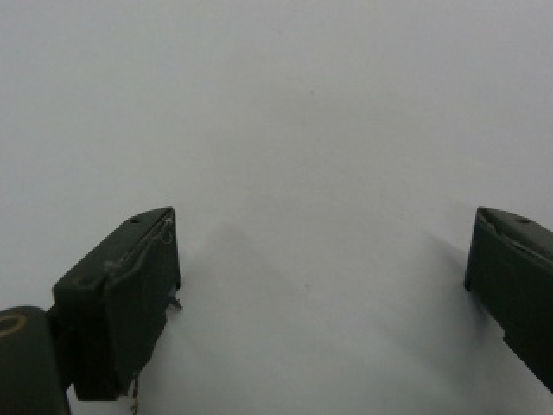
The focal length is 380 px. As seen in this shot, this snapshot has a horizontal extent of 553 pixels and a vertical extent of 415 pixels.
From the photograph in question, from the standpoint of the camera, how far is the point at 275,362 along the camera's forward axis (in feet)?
0.316

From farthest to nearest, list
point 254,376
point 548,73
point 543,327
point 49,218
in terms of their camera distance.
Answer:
point 548,73 > point 49,218 > point 254,376 > point 543,327

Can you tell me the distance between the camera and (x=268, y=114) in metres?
0.134

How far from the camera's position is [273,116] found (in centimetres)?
13.4

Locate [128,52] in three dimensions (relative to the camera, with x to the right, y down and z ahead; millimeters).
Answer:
(-59, -62, 152)

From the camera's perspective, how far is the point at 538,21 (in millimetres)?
156

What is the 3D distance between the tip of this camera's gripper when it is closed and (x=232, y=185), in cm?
3.2

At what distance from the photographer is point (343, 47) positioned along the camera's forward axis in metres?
0.150

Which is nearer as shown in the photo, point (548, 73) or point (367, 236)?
point (367, 236)

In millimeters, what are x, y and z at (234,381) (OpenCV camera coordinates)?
(-11, 44, 95)

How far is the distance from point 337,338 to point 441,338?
0.090 ft

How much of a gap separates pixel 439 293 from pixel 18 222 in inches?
5.00

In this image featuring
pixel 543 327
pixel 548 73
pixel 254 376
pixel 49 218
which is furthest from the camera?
pixel 548 73

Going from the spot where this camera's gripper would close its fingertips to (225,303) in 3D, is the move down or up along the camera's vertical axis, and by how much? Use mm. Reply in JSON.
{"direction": "down", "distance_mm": 20}

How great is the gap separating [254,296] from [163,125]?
70 millimetres

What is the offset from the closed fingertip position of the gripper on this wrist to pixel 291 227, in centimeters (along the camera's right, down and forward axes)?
(-0.9, 0.0, 0.1)

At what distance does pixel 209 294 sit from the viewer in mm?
105

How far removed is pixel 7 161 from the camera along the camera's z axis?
12.8cm

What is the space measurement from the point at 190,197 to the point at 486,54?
0.420ft

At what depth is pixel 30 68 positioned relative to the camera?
149mm

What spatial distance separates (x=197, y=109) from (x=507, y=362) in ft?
0.404

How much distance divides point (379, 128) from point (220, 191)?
0.193 feet

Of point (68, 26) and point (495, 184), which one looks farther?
point (68, 26)

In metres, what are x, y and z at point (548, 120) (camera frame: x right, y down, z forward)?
(0.098, -0.031, 0.130)

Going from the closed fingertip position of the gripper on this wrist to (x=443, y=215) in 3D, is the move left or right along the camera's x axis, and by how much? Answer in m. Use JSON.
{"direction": "right", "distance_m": 0.038}

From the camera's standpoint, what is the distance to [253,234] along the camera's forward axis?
0.370ft

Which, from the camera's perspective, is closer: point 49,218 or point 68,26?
point 49,218
